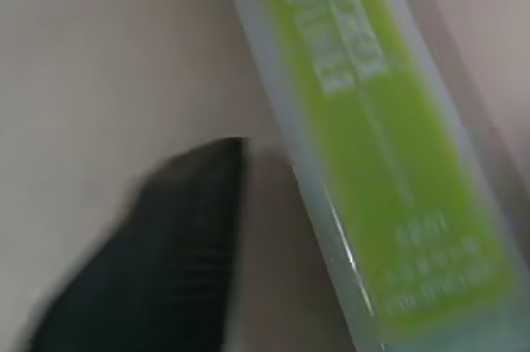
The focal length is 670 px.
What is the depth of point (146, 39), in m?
0.11
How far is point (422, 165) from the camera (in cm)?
9.0
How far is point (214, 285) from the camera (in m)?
0.09
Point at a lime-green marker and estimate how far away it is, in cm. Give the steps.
Pixel: (353, 75)
Edge pixels: (267, 97), (422, 37)
Apparent size = √((422 - 267)² + (97 - 37)²) = 166 px
Real size ≈ 2.4 cm
Distance from the camera = focal length · real size / apparent size = 670 · 2.4 / 166 = 9.7 cm
